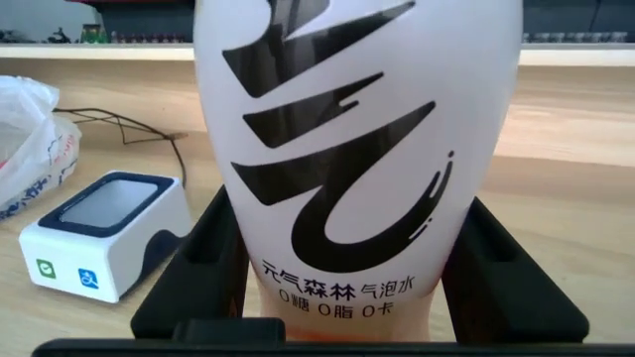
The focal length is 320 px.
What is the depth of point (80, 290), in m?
0.262
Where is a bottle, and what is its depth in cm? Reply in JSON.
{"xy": [355, 92], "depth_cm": 5.5}
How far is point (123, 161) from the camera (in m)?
0.540
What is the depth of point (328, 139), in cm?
5.9
